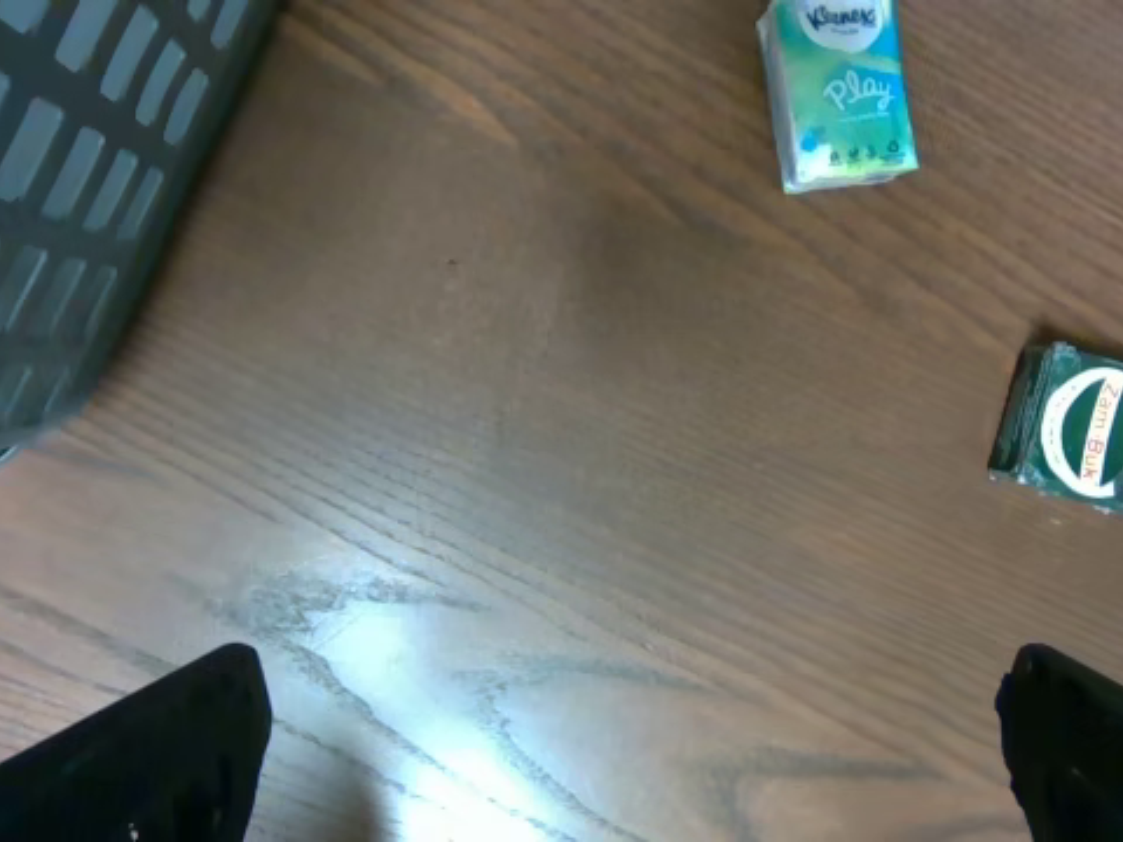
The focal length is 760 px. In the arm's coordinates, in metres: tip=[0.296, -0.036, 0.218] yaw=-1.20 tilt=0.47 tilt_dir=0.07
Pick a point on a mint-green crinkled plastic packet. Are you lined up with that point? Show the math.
Mint-green crinkled plastic packet: at (843, 129)
Spot straight below the gripper: (546, 495)
Offset right in the image ≈ 0.115 m
Offset up in the image ≈ 0.149 m
Image right, in the arm's axes = (cos(yaw), sin(yaw)) = (cos(-1.20), sin(-1.20)) = (0.362, -0.932)
Image up, in the arm's axes = (-sin(yaw), cos(yaw)) = (0.932, 0.362)
Move = offset right × image right + offset up × image up = 0.115 × (0.362, -0.932) + 0.149 × (0.932, 0.362) = (0.180, -0.053) m
New position = tip + move = (0.296, -0.036) + (0.180, -0.053) = (0.476, -0.089) m
Length of the move = √(0.180² + (-0.053)²) = 0.188 m
Lined up (within 0.02 m)? 0.188 ≥ 0.02, so no
